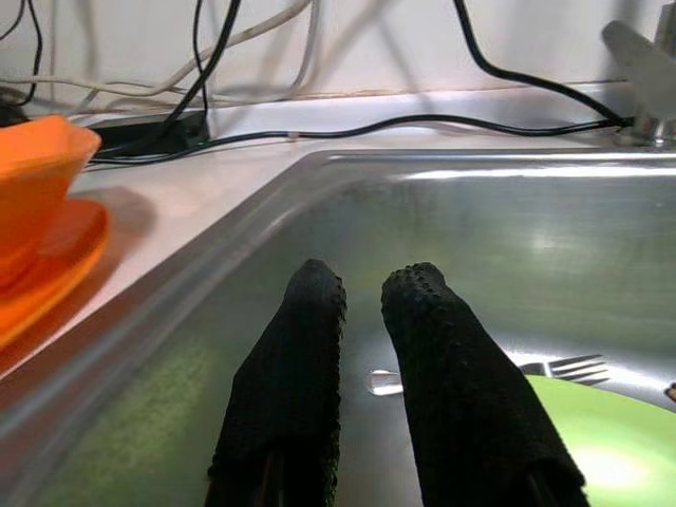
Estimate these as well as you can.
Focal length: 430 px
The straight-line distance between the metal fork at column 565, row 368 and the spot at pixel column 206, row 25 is forty-five centimetres.
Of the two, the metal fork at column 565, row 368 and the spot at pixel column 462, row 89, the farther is the spot at pixel column 462, row 89.
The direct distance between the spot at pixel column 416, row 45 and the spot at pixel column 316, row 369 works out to thirty-eight centimetres.
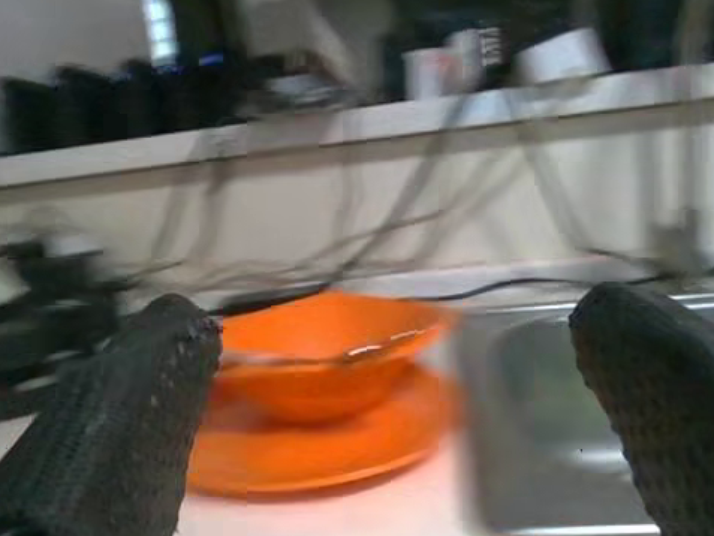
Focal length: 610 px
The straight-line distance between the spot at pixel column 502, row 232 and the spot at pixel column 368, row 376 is forty centimetres.
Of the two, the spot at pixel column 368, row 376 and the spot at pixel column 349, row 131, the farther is the spot at pixel column 349, row 131.
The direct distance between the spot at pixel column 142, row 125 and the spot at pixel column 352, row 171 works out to thirty-one centimetres.
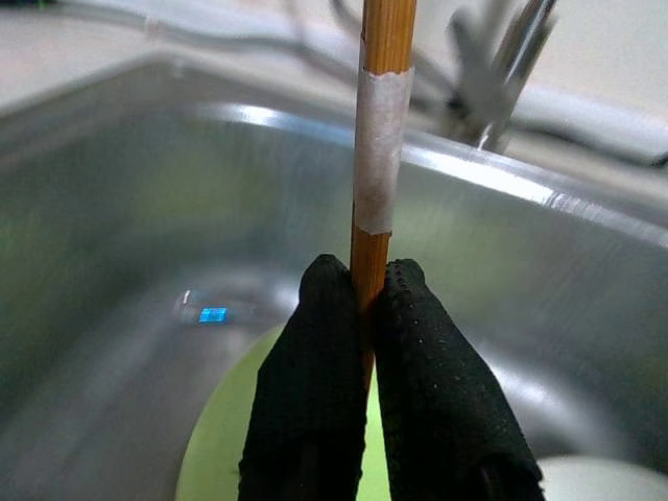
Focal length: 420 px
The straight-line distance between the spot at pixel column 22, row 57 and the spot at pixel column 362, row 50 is thirty-one centimetres.
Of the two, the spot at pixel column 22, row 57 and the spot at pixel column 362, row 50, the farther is the spot at pixel column 22, row 57.
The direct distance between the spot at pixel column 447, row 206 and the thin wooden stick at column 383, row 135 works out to twenty-four centimetres.
